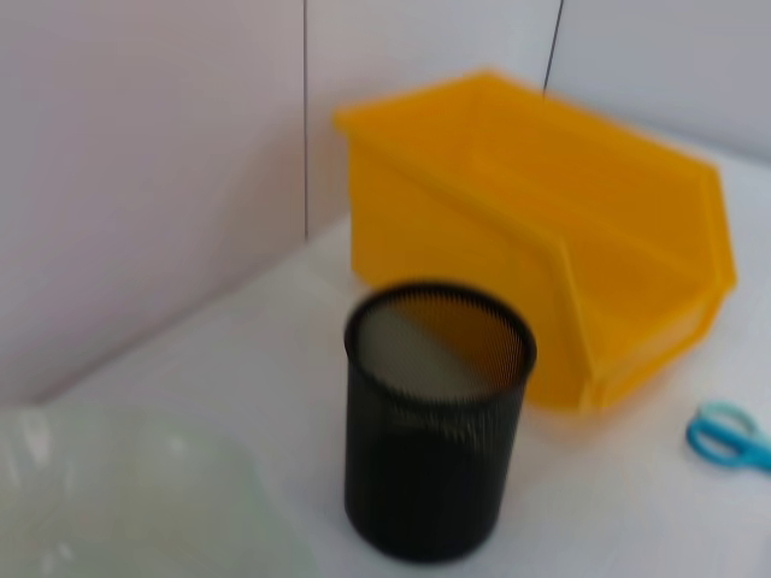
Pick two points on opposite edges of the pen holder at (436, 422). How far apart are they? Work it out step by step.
Physical size ≈ 7.6 cm
Edges: (346, 422), (517, 422)
Apparent size = 517 - 346 = 171 px
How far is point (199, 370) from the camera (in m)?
0.43
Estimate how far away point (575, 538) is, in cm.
35.7
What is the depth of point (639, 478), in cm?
38.8
